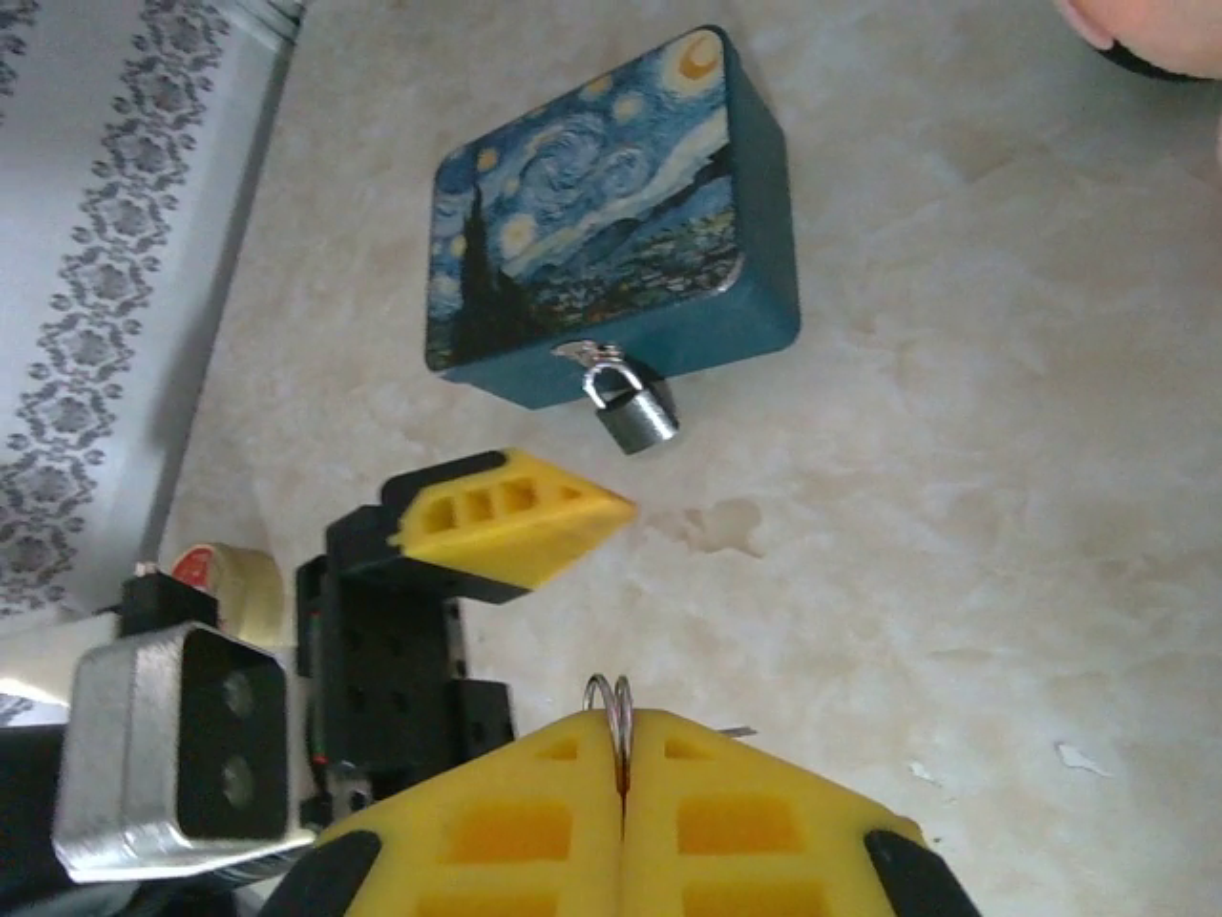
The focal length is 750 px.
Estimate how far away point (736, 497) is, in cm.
35.1
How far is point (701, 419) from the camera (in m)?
0.37
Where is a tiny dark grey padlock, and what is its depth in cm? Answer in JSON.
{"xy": [631, 405], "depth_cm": 36.1}
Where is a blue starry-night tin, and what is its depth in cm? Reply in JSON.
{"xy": [604, 220], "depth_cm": 33.2}
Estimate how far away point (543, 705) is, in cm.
38.6
